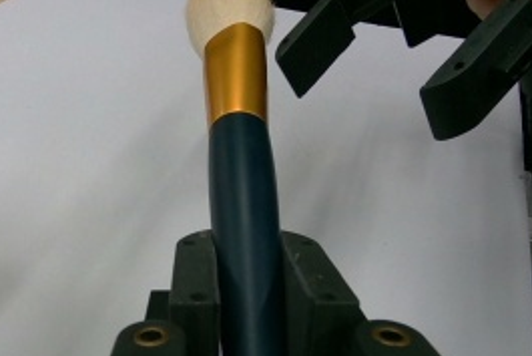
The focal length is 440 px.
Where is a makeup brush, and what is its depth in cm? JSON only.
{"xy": [231, 21], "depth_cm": 13.0}
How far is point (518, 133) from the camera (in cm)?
32.7
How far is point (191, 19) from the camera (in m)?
0.148
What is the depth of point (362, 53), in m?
0.400
